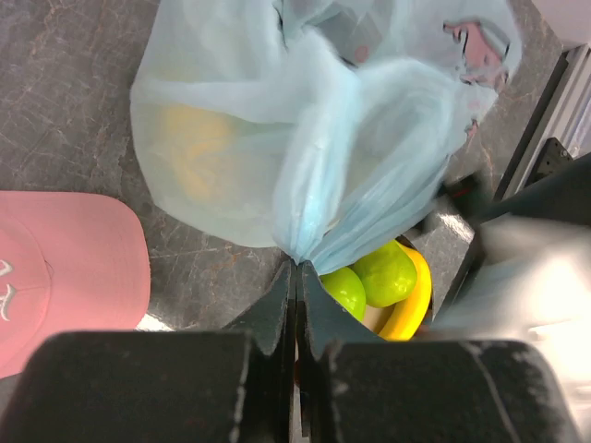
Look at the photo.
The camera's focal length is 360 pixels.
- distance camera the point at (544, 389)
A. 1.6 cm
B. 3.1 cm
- B
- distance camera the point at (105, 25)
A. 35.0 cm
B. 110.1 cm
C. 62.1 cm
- A
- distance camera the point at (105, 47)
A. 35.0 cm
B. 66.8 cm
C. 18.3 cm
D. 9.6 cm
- A
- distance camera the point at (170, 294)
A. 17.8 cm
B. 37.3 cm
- B
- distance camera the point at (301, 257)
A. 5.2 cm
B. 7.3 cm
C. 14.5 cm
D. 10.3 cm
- C
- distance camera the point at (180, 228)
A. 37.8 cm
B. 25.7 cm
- A
